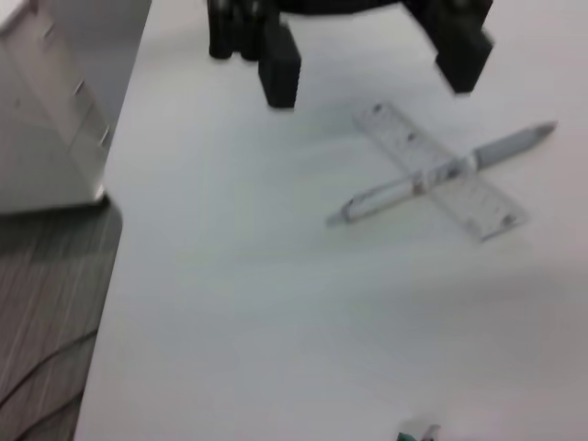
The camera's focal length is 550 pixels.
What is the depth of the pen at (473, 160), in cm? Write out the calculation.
Actual size ≈ 14.5 cm
Opposite edges: (329, 219), (554, 128)
Size in the image = √((554 - 329)² + (219 - 128)²) = 243 px
Distance from the camera = focal length · actual size / size in the image = 550 · 14.5 / 243 = 32.8 cm
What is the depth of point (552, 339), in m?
0.25
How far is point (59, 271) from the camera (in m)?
1.32
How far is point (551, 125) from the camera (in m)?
0.34
